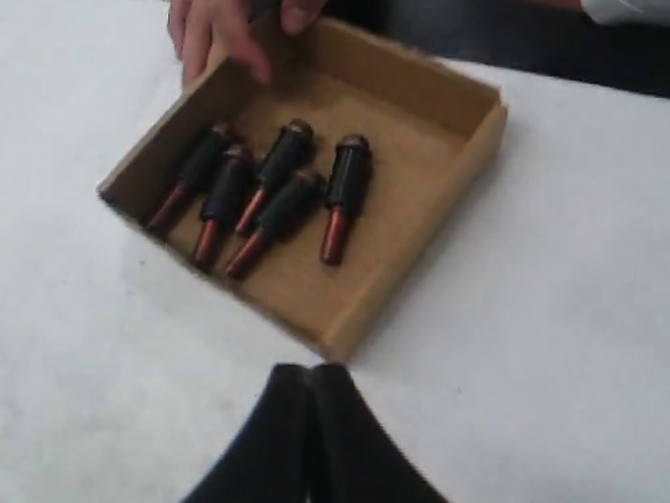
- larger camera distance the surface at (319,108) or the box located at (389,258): surface at (319,108)
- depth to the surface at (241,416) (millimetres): 325
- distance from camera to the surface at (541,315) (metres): 0.32
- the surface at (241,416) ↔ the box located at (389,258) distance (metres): 0.11
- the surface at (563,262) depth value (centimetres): 33
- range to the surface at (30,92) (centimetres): 46
